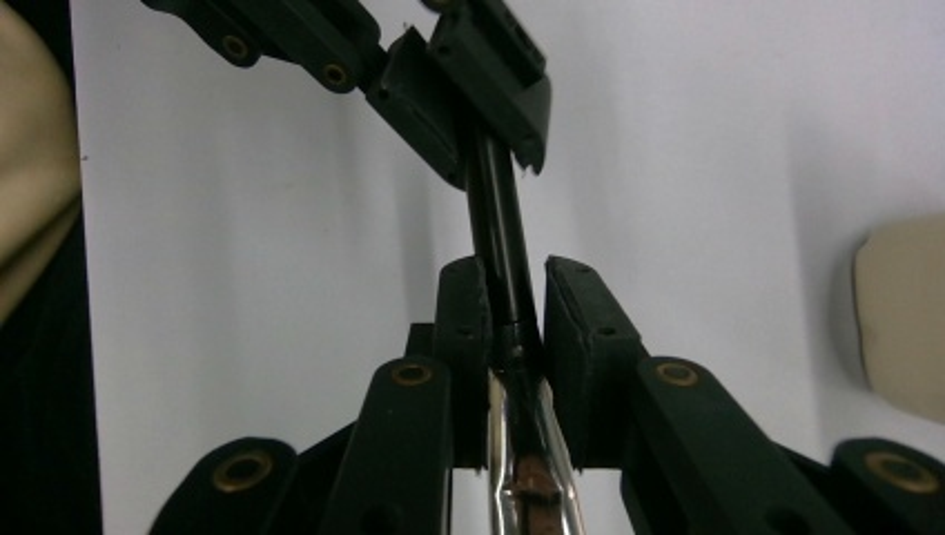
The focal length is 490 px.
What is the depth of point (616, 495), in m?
0.19
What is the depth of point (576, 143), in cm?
19.6
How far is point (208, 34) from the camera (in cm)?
10.2
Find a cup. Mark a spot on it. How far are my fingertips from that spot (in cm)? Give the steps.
Where the fingertips would meet: pixel (509, 295), depth ≈ 11.2 cm
Cup: pixel (905, 310), depth ≈ 18.0 cm
Ahead = object depth - fingertip depth = 18.0 - 11.2 = 6.8 cm
Right of the fingertips ≈ 15.4 cm
Down from the fingertips ≈ 1.0 cm
Distance = √(ahead² + right² + down²) = √(6.8² + 15.4² + 1.0²) = 16.9 cm
